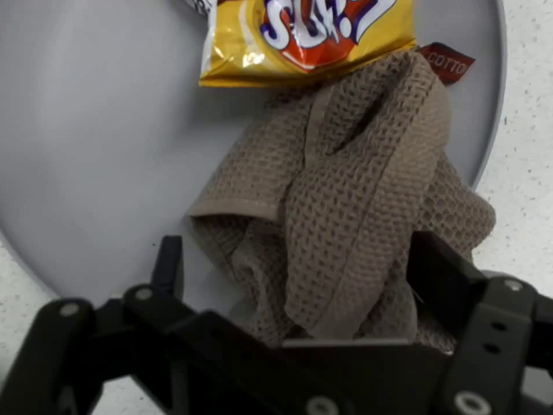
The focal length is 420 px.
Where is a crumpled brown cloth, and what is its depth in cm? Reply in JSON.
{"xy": [346, 202], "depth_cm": 16.4}
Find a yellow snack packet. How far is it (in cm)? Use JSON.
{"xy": [311, 41], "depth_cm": 16.4}
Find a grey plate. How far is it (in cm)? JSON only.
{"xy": [75, 143], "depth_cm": 20.5}
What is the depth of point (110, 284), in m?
0.229
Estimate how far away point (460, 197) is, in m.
0.187
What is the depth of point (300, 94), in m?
0.199
